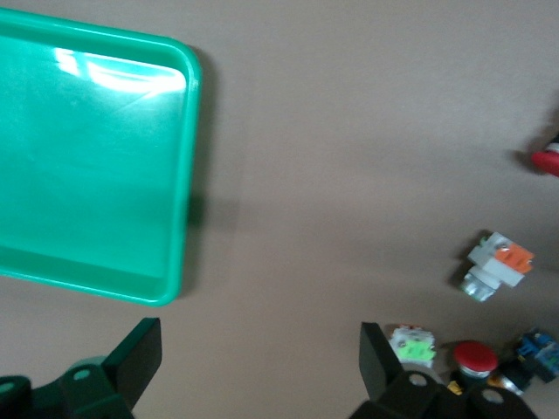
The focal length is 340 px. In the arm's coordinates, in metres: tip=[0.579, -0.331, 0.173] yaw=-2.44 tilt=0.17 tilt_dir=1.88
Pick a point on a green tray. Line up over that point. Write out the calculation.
Green tray: pixel (100, 100)
Spot straight below the gripper: (283, 232)
Offset right in the picture ≈ -0.167 m
Offset up in the picture ≈ 0.129 m
Picture right, in the arm's axes = (cos(yaw), sin(yaw)) = (cos(-2.44), sin(-2.44)) = (-0.764, -0.645)
Picture up, in the arm's axes = (-sin(yaw), cos(yaw)) = (0.645, -0.764)
Move = offset right * picture right + offset up * picture up = -0.167 * (-0.764, -0.645) + 0.129 * (0.645, -0.764) = (0.211, 0.009) m
New position = tip + move = (0.579, -0.331) + (0.211, 0.009) = (0.790, -0.322) m
Distance to move = sqrt(0.211^2 + 0.009^2) = 0.211 m
Lined up already (within 0.02 m)? 0.211 >= 0.02, so no
